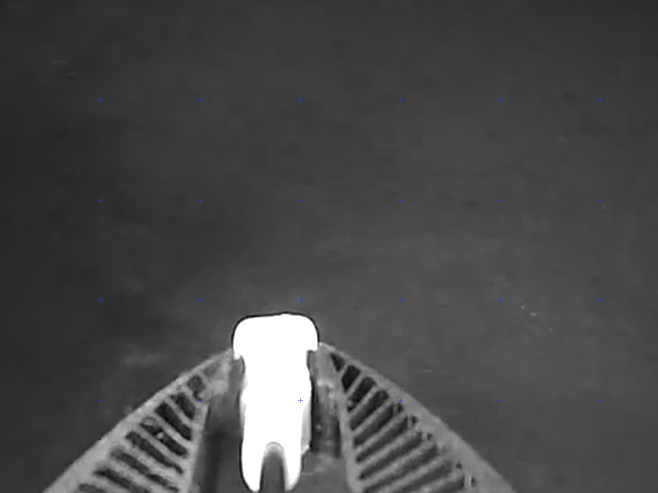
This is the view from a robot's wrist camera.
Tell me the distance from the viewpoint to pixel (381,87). 0.238 m.
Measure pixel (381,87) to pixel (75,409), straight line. 0.139 m.
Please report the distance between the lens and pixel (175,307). 0.207 m.
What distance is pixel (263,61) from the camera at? 0.236 m.
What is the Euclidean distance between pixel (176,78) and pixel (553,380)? 0.152 m.
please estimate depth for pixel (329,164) 0.227 m.
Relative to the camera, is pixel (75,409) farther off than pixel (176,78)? No.
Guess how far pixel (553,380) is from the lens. 0.215 m.
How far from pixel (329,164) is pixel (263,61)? 0.042 m.
